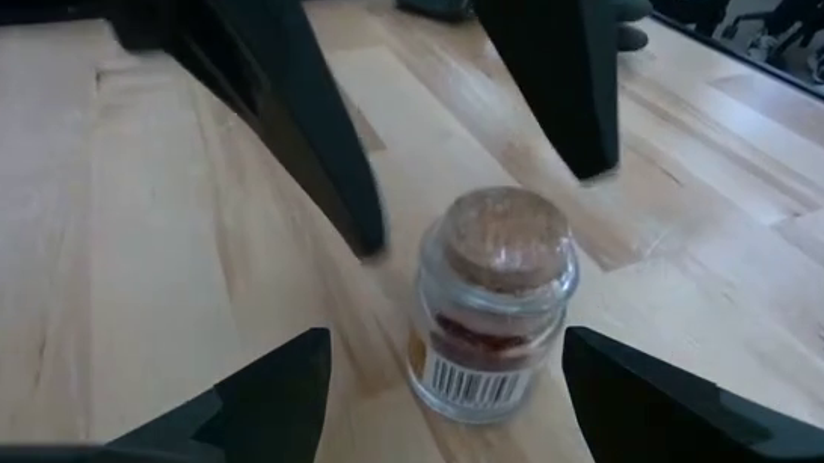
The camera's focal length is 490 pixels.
Is the perpendicular distance from the barcode label located at x=474, y=389 to the gripper's pointing axis greater than 3 cm? True or false?
False
Is the jar located at x=498, y=258 at a distance of more than 4.8 cm from the gripper's fingertips, in a straight line? True or false?
False
